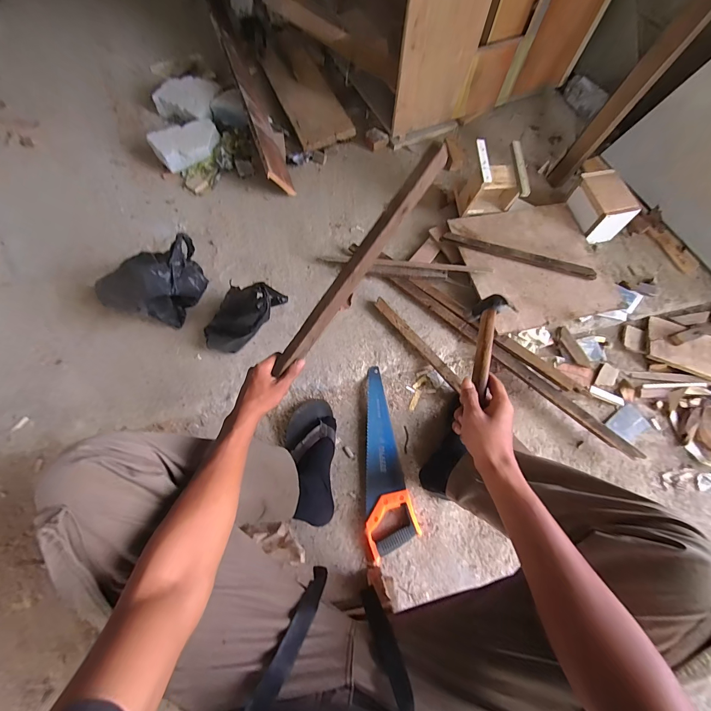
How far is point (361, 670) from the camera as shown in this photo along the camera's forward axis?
0.373m

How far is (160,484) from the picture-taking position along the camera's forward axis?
40.5 centimetres

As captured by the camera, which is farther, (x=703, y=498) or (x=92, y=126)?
(x=92, y=126)

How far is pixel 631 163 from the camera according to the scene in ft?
3.543

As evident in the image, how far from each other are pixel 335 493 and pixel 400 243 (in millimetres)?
729

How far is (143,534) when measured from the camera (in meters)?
0.381

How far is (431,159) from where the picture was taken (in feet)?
1.585

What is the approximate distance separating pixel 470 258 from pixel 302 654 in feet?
2.978

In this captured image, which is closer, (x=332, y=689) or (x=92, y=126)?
(x=332, y=689)

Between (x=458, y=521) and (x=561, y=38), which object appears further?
(x=561, y=38)

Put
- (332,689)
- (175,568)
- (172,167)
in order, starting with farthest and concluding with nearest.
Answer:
1. (172,167)
2. (332,689)
3. (175,568)

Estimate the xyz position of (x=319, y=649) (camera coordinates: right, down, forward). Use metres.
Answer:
(-0.042, 0.347, 0.389)

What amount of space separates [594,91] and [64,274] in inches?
71.29

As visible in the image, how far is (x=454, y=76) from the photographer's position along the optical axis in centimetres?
104.3

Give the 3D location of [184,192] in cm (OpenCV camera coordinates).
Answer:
(-54.6, -52.0, 104.9)

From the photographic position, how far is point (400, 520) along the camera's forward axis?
751mm

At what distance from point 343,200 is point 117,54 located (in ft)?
3.790

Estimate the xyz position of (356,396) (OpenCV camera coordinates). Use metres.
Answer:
(0.002, 0.108, 0.859)

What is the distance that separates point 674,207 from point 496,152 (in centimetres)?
57.1

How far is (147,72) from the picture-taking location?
1.266m

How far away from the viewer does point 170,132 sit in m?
1.058

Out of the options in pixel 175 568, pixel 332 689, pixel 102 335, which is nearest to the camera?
pixel 175 568

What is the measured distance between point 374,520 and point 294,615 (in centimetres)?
37.0
